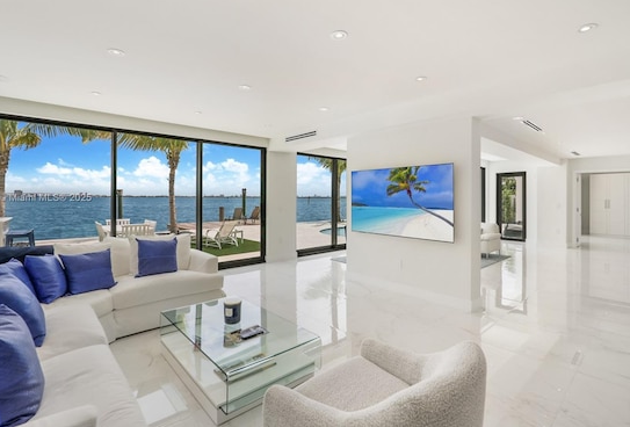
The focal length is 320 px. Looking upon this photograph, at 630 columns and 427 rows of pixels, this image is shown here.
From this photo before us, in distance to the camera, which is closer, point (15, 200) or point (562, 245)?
point (15, 200)

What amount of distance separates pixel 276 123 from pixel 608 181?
1213 centimetres

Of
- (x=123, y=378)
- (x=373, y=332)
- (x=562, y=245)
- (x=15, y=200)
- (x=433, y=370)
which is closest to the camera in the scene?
(x=433, y=370)

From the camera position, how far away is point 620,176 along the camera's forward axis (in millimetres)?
10739

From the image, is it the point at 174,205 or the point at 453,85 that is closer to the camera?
the point at 453,85

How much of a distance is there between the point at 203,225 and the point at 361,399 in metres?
5.04

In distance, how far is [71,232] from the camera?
4.84 metres

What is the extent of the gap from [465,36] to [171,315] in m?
3.37

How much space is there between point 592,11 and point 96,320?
13.7 ft

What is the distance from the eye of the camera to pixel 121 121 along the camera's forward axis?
493 cm

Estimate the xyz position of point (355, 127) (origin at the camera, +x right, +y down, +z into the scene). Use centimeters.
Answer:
(63, -136, 498)

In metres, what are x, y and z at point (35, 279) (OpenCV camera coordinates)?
(-2.48, 0.58, 2.90)

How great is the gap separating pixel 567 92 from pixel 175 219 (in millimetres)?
5768

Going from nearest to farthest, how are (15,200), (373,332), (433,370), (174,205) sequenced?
(433,370) < (373,332) < (15,200) < (174,205)

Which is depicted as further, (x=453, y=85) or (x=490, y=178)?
(x=490, y=178)

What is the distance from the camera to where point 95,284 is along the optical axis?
328cm

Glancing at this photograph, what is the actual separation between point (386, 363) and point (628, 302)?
174 inches

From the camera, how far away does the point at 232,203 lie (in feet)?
21.7

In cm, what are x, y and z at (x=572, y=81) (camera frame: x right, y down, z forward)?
(236, -121, 291)

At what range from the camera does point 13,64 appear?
2.99 m

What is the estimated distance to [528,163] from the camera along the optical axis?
8604mm

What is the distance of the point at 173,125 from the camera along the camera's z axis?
541cm

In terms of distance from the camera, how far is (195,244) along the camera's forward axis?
19.5 ft
